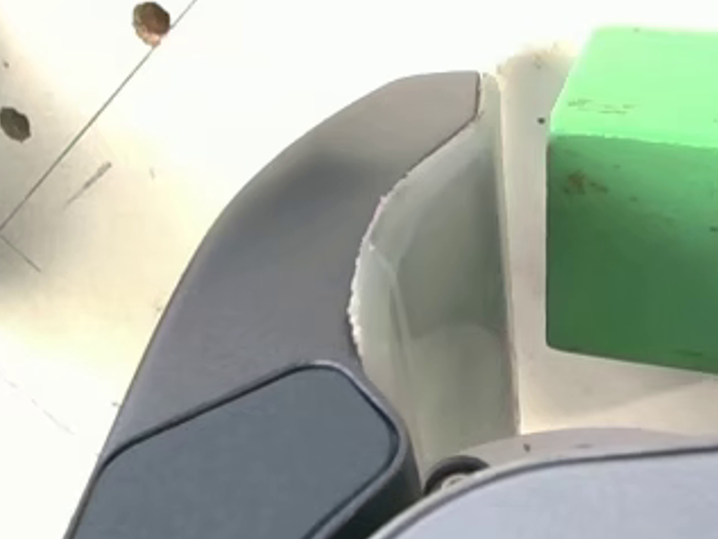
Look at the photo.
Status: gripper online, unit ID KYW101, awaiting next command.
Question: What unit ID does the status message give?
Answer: The unit ID given is KYW101.

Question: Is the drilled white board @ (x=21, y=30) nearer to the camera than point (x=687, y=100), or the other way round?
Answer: point (x=687, y=100)

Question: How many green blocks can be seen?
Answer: There is one green block.

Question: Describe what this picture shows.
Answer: A dark grey gripper finger with a translucent pad on its inner side is next to a green block on a pale, marked surface with holes in it.

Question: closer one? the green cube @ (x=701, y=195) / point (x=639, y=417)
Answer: green cube @ (x=701, y=195)

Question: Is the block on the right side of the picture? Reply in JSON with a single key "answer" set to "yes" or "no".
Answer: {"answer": "yes"}

